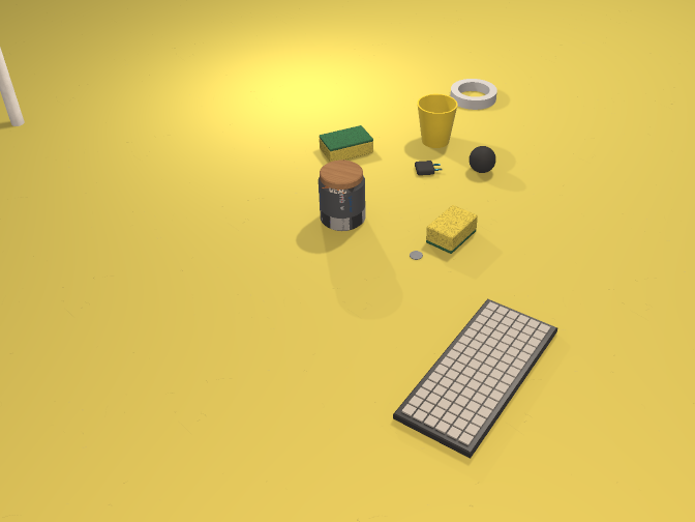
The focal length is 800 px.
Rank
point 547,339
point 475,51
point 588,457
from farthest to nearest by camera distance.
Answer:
point 475,51 → point 547,339 → point 588,457

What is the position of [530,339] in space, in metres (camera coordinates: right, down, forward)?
(0.295, 0.126, 1.280)

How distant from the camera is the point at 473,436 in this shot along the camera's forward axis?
113.1 cm

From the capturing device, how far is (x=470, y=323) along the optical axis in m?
1.311

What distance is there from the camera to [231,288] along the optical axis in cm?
141.6

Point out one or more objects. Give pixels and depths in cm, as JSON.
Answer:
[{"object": "cup", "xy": [436, 123], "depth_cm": 170.8}, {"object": "ball", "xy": [482, 160], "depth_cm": 163.9}, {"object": "charger", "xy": [426, 168], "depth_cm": 167.1}, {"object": "sponge", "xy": [451, 229], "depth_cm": 146.7}]

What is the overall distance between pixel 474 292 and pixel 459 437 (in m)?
0.329

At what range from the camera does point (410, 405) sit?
1.179 meters

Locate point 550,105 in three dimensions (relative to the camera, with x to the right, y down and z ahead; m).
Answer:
(0.487, -0.374, 1.897)

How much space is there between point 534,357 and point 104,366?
26.65 inches

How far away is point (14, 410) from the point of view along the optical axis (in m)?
1.218

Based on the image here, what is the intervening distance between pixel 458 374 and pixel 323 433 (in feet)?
0.745

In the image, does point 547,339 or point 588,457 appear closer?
point 588,457

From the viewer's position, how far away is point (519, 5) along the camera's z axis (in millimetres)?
2362

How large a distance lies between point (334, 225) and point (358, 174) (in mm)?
109

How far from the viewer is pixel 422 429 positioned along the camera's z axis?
115.0 cm

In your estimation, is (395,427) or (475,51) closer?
(395,427)

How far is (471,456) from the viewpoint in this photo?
1118mm
